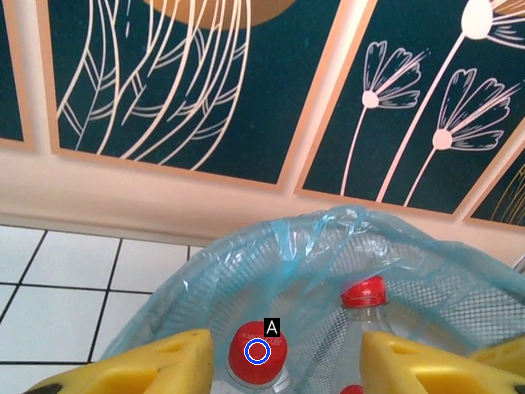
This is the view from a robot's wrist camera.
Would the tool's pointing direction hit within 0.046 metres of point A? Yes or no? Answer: no
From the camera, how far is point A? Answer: 0.182 metres
